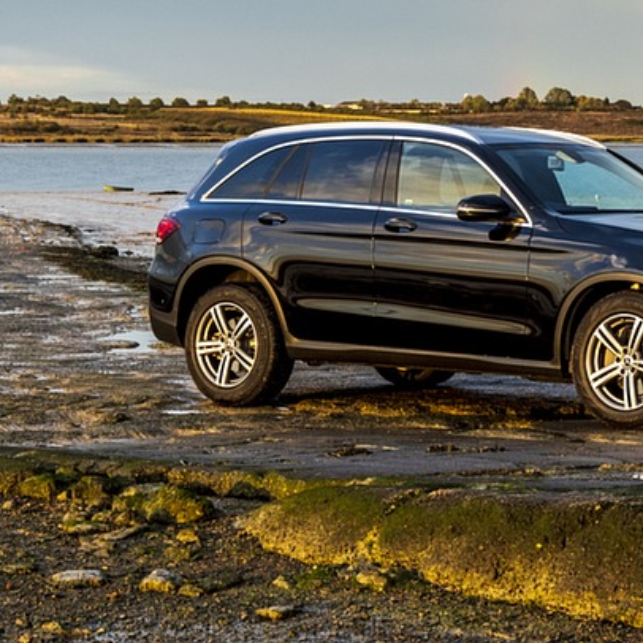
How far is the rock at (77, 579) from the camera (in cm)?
741.4
